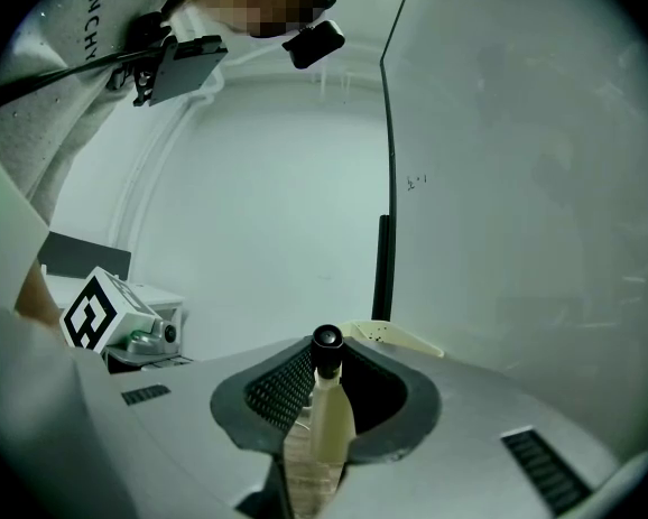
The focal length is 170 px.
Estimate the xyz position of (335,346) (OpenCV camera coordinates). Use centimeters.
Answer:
(0.7, 5.1, 9.3)

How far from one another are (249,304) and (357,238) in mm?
1023

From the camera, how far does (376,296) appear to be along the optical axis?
0.26 m

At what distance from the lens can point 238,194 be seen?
137.8 centimetres

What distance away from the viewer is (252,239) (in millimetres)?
1337

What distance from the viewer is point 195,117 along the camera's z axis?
1.42 m

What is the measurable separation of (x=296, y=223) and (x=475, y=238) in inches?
52.34

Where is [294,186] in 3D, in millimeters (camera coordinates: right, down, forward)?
(-263, -639, 1399)

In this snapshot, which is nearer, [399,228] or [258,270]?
[399,228]

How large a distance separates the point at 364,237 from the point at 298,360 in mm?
1348

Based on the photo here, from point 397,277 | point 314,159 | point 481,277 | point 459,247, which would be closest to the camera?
point 481,277

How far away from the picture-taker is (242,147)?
1440mm

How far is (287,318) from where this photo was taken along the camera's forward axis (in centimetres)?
127.4

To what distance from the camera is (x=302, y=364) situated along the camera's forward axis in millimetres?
88

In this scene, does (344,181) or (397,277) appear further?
(344,181)

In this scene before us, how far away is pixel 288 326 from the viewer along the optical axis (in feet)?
4.16

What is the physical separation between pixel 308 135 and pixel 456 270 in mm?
1875
